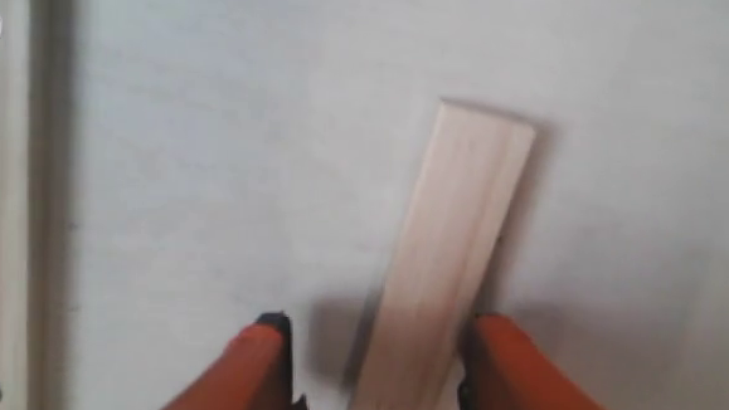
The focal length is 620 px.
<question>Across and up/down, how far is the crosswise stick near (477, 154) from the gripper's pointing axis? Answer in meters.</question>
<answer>0.018 right, then 0.038 up</answer>
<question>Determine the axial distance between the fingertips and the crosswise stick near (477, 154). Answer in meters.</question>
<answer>0.011</answer>
